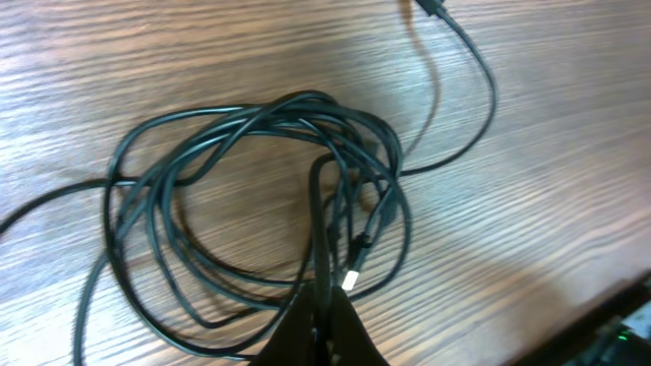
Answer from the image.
Query: 4 inches: is point 506,51 farther than that from the camera? Return a boolean.
Result: true
Query: What's the length of the vector from point 44,66 to point 506,51?
Result: Estimated: 10 inches.
Query: Where along the depth axis is point 382,46, counting from the camera?
Result: 7 inches, roughly.
